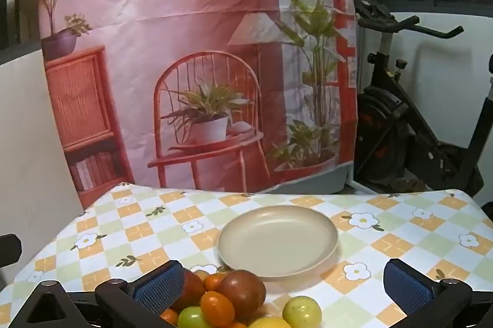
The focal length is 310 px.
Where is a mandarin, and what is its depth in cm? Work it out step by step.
Pixel: (217, 308)
Edges: (202, 295), (231, 324)
Size in pixels = √((231 - 202)² + (324 - 295)²) = 41 px
Real size ≈ 4.5 cm
Depth = focal length × real size / size in pixels = 310 × 4.5 / 41 = 34.0 cm
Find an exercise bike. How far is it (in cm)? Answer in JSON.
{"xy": [442, 161], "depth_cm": 112.9}
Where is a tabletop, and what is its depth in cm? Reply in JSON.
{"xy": [422, 232], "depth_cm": 50.9}
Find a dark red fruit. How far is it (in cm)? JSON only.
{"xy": [243, 291], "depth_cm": 35.3}
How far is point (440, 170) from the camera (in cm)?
116.6
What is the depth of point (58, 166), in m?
1.04
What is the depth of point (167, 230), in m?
0.57
